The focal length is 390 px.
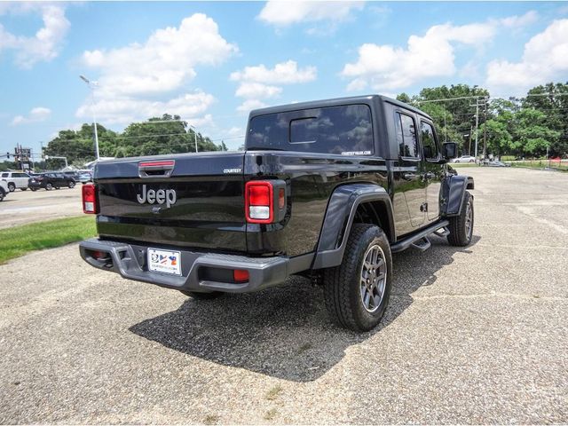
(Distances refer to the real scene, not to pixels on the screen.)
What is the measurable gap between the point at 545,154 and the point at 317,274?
9222 cm

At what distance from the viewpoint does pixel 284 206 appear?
239 cm

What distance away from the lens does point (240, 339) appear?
10.2 feet

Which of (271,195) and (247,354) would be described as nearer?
(271,195)

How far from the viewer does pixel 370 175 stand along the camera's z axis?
3.39 metres

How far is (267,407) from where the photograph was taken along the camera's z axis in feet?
7.40

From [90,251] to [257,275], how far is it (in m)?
1.70

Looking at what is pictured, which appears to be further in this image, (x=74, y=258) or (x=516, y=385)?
(x=74, y=258)

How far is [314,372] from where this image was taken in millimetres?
2611

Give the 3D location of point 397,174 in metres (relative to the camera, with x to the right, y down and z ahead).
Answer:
(1.13, -0.39, 3.93)

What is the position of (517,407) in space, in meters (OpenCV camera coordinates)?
(1.30, 1.08, 2.17)

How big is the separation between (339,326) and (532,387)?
1.30 m

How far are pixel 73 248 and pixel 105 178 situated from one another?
15.0 ft

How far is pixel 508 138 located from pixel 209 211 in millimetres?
85726

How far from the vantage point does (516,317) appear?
339 centimetres

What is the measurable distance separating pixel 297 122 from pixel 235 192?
2.04 metres

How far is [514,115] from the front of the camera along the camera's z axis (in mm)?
79062

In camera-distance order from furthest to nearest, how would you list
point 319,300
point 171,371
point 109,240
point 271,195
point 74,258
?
point 74,258, point 319,300, point 109,240, point 171,371, point 271,195

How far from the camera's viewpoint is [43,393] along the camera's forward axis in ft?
8.16

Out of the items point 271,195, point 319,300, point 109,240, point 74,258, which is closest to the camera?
point 271,195

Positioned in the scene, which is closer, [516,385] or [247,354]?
[516,385]

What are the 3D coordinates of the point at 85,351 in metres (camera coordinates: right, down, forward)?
(-1.54, 1.08, 3.04)

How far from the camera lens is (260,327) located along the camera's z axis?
3338 millimetres
